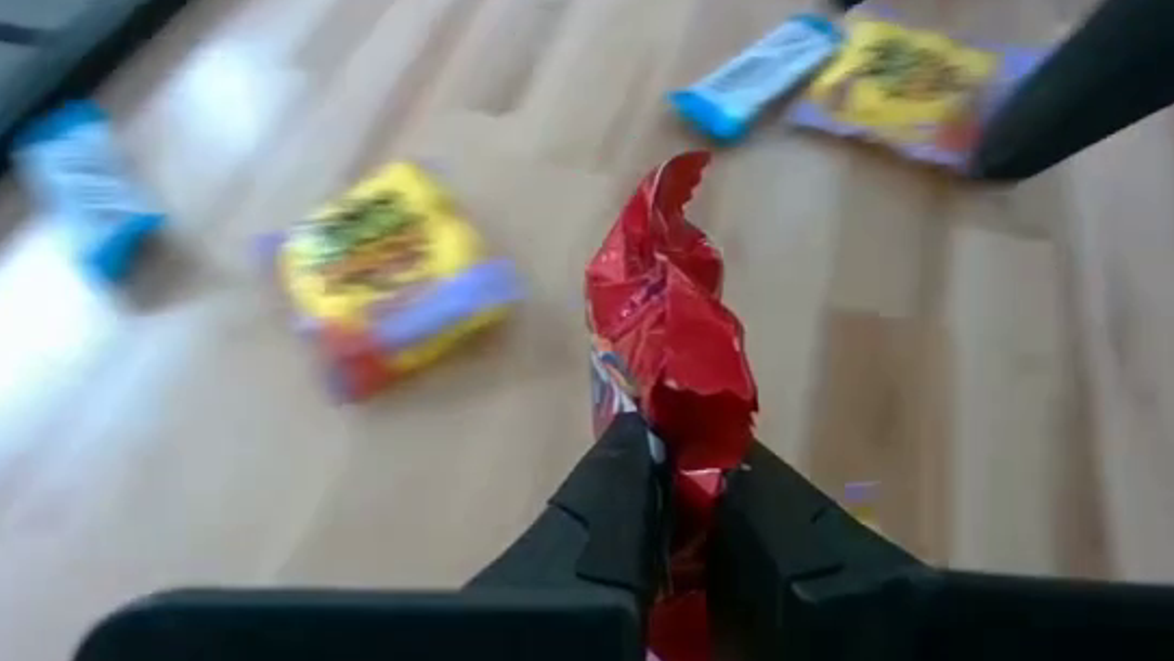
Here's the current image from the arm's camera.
Exceeds 2 cm in width: the blurred blue bar?
yes
Between the tabletop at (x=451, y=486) and the yellow packet at (x=912, y=94), what's closest to the camera? Reply in plain English.
Of the tabletop and the yellow packet at (x=912, y=94), the one in front from the camera's view is the tabletop.
Could you tell me how far apart the red packet at (x=663, y=337) and the yellow packet at (x=912, y=94) really are? Measure in cm. Reply in plain English.
The red packet at (x=663, y=337) and the yellow packet at (x=912, y=94) sit about 23.6 cm from each other.
